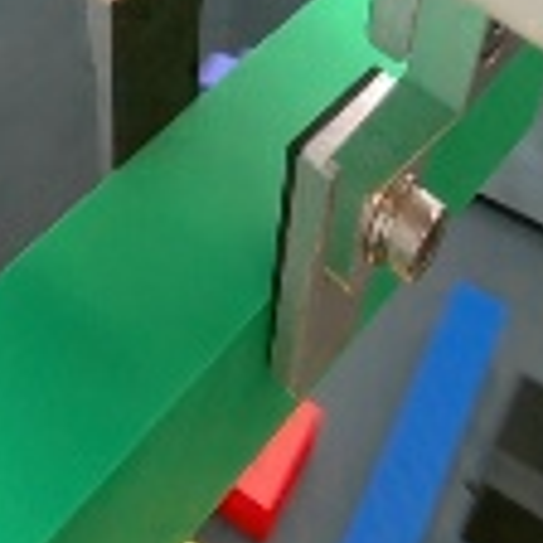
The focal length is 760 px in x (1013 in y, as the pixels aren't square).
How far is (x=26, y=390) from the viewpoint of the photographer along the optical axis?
0.424 ft

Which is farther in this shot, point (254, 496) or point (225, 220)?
point (254, 496)

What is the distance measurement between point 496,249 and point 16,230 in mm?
362

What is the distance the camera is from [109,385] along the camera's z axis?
0.431 feet

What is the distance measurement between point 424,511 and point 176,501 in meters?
0.318

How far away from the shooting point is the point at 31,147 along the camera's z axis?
515 mm

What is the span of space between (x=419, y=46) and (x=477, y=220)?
52.3 cm

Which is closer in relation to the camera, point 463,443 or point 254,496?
point 254,496

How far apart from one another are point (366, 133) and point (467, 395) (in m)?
0.383

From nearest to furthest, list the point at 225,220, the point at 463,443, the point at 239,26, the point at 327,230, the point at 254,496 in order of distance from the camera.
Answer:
the point at 327,230, the point at 225,220, the point at 254,496, the point at 463,443, the point at 239,26

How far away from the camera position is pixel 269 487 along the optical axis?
44.4 centimetres

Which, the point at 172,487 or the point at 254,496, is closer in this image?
the point at 172,487

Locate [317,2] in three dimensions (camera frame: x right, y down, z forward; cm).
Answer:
(1.1, -4.9, 19.9)

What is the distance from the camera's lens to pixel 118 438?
0.413 ft

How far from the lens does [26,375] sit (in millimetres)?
131

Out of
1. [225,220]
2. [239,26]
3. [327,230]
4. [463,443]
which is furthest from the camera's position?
[239,26]

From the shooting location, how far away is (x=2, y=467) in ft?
0.395

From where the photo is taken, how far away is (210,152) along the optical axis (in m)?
0.167

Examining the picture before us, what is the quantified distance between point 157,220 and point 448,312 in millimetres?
395

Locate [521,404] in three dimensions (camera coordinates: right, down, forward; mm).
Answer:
(158, 65, 504)

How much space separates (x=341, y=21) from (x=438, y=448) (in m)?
0.307

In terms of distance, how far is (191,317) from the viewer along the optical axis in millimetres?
142

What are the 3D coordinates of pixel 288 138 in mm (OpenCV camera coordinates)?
(3, -21, 171)
